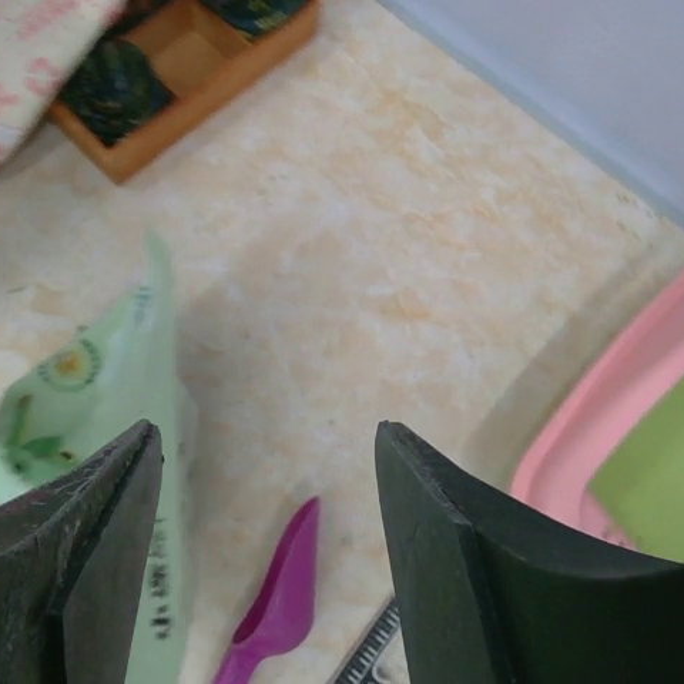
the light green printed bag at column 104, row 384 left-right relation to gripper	left
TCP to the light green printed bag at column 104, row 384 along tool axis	15.4 cm
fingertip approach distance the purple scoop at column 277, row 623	4.7 cm
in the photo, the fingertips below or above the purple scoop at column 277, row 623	above
